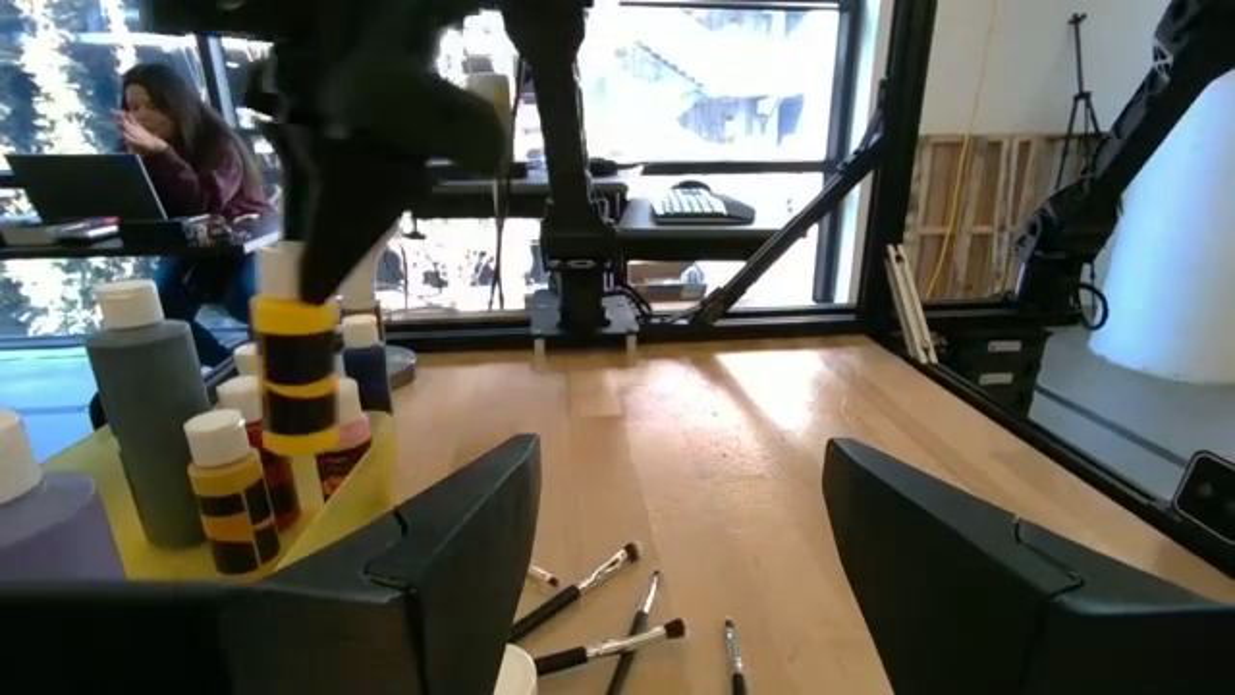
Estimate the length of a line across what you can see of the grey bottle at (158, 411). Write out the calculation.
True size: about 16.3 cm
Opposite edges: (122, 283), (196, 543)
Size in pixels = sqrt((196 - 122)^2 + (543 - 283)^2) = 270 px
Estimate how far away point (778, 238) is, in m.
0.74
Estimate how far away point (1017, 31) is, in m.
3.08
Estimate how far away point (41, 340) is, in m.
3.05
